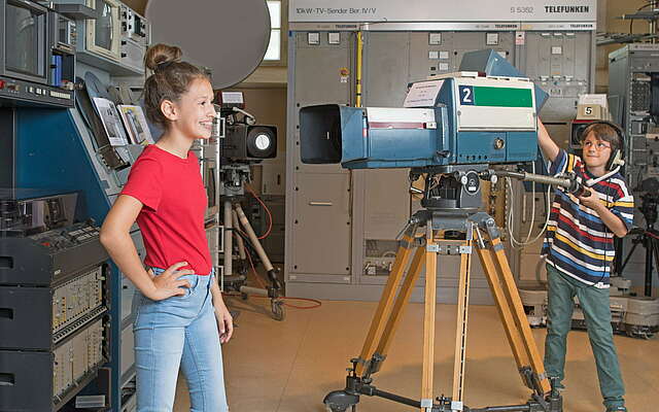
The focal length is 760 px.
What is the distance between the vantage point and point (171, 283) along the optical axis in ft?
6.40

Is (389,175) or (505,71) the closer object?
(505,71)

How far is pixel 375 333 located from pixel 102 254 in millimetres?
1141

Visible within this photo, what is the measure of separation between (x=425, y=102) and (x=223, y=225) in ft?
9.55

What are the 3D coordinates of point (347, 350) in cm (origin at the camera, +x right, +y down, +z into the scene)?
(11, 87, 456)

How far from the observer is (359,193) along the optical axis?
610 cm

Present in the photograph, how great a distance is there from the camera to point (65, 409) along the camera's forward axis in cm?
293

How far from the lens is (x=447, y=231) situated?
3.03 meters

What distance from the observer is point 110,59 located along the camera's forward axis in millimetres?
3180

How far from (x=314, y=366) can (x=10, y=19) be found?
2534 mm

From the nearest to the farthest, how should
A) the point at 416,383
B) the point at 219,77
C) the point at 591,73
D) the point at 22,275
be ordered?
the point at 22,275
the point at 416,383
the point at 219,77
the point at 591,73

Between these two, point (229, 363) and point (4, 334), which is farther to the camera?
point (229, 363)

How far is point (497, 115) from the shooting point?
111 inches

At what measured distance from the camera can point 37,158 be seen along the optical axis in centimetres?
287

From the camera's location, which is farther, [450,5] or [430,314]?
[450,5]

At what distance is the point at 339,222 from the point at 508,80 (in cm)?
337

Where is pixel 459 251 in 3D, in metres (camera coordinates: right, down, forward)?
(0.49, 0.17, 2.83)

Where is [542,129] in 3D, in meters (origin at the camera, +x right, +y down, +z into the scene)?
(0.90, -0.33, 3.22)

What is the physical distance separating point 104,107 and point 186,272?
1.42m

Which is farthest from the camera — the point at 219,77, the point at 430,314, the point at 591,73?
the point at 591,73

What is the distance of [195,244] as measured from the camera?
2.02 m

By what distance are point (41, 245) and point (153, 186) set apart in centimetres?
71

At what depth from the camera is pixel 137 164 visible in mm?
1936
